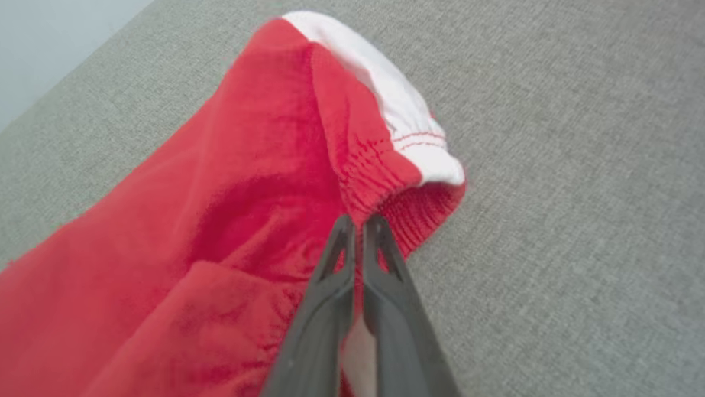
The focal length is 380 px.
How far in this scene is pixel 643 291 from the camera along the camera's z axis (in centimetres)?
11.1

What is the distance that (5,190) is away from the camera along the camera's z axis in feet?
0.619

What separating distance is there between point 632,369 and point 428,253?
0.065 m

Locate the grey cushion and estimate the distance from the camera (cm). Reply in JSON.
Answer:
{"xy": [629, 228], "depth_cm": 11.9}

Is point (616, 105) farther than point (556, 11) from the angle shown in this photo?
No

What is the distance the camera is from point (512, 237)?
0.402ft

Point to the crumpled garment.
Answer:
[173, 252]

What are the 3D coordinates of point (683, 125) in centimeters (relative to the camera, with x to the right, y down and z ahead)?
(12.0, -2.6, 13.1)

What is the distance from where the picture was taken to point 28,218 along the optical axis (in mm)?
171

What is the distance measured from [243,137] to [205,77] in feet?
0.312

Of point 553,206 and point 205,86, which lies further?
point 205,86

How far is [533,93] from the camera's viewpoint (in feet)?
0.476

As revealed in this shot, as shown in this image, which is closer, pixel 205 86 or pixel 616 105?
pixel 616 105

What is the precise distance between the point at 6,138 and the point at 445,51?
10.21 inches

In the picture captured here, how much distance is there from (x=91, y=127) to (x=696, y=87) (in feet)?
0.905

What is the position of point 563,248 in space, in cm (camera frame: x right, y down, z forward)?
(6.7, 1.6, 11.9)

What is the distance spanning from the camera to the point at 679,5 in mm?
154

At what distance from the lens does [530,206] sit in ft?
0.414

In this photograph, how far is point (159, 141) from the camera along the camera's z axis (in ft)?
0.569
